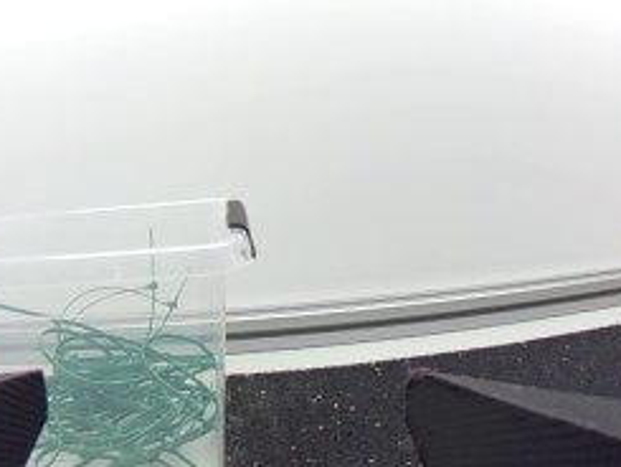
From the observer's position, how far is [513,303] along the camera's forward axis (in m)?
0.644

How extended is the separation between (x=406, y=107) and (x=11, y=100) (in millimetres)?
439

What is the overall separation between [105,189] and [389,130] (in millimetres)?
318

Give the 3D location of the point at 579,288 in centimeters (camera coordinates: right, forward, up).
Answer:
(33.4, 65.5, -6.6)

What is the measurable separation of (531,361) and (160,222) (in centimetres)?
36.2

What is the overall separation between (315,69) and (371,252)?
212 millimetres

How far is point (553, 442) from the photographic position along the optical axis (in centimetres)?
6.8

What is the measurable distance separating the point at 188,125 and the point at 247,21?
0.129 m

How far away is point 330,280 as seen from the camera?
0.651 meters

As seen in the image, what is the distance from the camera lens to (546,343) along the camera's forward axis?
54.5cm

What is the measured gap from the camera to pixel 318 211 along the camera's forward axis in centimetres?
63.4

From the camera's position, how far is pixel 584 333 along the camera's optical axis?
1.833 feet

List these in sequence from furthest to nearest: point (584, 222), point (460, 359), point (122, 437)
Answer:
point (584, 222)
point (460, 359)
point (122, 437)

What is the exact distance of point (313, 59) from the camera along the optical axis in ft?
1.971

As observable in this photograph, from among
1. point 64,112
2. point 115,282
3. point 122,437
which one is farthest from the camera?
point 64,112

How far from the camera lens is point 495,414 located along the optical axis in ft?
0.270

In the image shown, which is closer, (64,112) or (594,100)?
(64,112)

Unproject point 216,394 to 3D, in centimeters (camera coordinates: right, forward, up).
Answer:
(-5.7, 34.8, -10.1)

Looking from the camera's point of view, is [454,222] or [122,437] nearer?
[122,437]

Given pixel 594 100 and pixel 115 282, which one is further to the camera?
pixel 594 100

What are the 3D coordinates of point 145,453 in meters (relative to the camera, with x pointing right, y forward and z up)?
(-0.105, 0.348, -0.146)

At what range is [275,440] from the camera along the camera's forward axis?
1.329 ft

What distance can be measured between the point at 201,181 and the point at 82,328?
31.8cm
